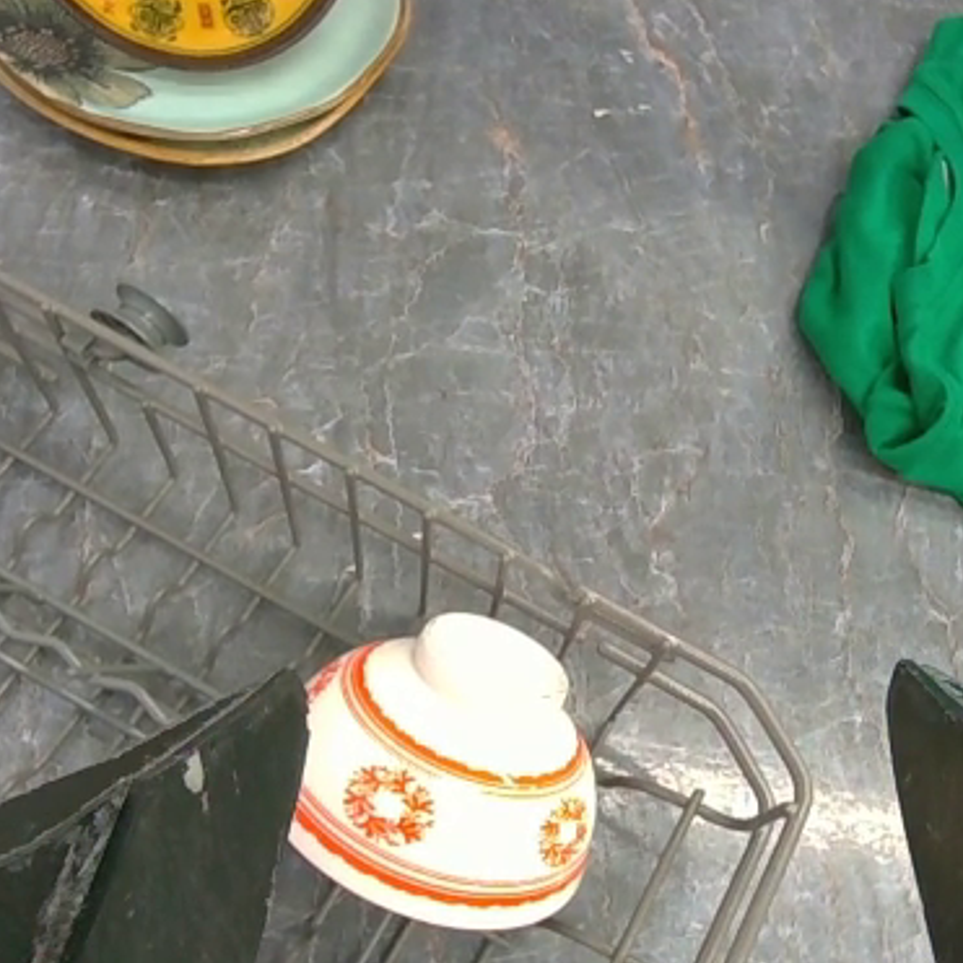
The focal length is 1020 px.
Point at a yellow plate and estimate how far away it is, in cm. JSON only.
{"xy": [180, 3], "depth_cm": 45.0}
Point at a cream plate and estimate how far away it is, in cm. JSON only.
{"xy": [110, 89], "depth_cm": 46.2}
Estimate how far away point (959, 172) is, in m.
0.510
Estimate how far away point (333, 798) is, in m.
0.287
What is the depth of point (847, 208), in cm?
50.3
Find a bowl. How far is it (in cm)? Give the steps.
Location: (450, 790)
Opposite edges: (431, 921), (470, 615)
Size in pixels = sqrt((470 - 431)^2 + (921 - 615)^2) = 308 px
Actual size ≈ 9.3 cm
Depth = focal length * actual size / size in pixels = 1020 * 9.3 / 308 = 30.8 cm
